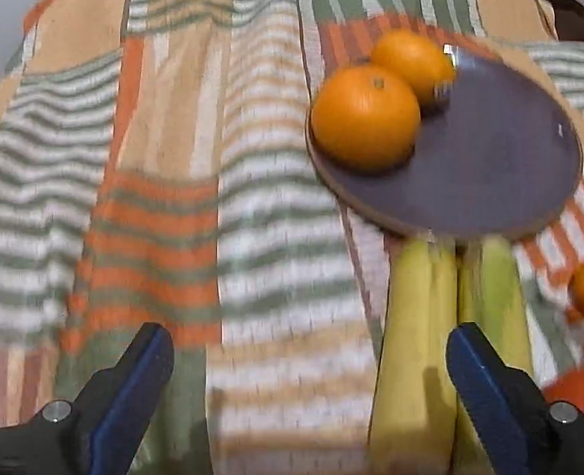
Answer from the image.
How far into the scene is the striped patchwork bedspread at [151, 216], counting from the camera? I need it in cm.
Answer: approx. 24.0 centimeters
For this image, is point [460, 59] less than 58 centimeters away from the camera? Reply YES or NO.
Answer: YES
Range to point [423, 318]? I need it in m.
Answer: approx. 0.166 meters
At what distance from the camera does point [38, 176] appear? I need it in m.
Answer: approx. 0.264 meters
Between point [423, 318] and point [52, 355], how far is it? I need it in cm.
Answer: approx. 18.9 centimeters
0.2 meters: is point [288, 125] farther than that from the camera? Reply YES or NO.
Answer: YES
